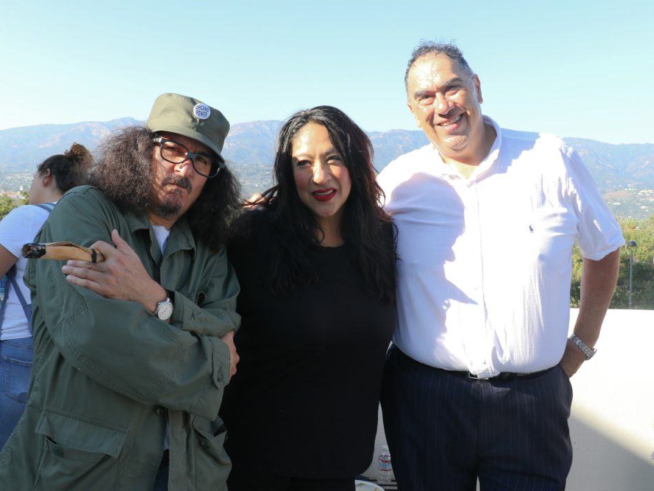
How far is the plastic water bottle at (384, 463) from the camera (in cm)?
326.6
